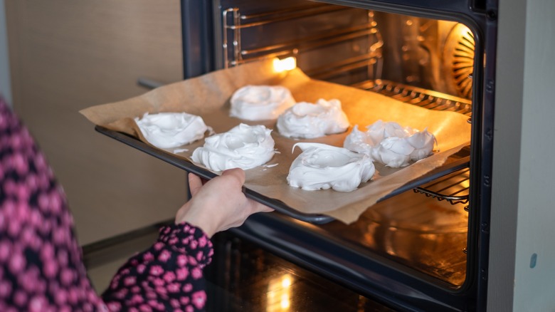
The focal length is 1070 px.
object length the brown parchment paper at pixel <277, 168> (m) ... 0.54
object length the dark metal baking tray at pixel <260, 196> (m) ... 0.45
